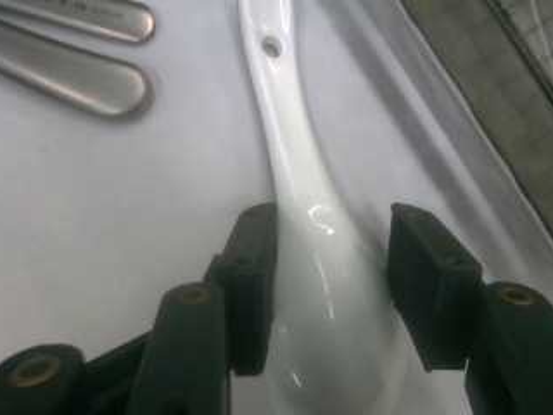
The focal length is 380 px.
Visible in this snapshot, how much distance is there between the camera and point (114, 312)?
0.366 ft

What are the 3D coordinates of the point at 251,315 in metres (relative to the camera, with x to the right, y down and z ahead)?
(-0.004, 0.019, 0.068)

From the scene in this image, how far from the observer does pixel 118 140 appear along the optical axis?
0.380 ft

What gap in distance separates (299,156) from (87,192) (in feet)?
0.21

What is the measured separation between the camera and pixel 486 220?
0.11 meters

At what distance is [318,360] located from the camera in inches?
3.63

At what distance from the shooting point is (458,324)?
0.07 m

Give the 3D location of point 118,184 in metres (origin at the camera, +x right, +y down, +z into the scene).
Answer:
(-0.047, -0.007, 0.115)

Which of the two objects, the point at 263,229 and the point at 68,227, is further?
the point at 68,227

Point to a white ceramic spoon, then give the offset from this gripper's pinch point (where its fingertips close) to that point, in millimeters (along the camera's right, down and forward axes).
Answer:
(301, 185), offset (-9, -12, -13)

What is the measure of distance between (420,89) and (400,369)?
8.4 cm

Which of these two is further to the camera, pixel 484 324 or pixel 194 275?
pixel 194 275

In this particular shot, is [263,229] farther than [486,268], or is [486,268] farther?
[486,268]

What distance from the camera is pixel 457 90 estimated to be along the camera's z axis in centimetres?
11.5

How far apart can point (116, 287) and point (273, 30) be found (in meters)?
0.09

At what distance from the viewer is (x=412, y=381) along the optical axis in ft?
0.34

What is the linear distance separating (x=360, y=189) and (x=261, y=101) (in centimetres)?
3.9

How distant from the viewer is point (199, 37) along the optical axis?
119mm
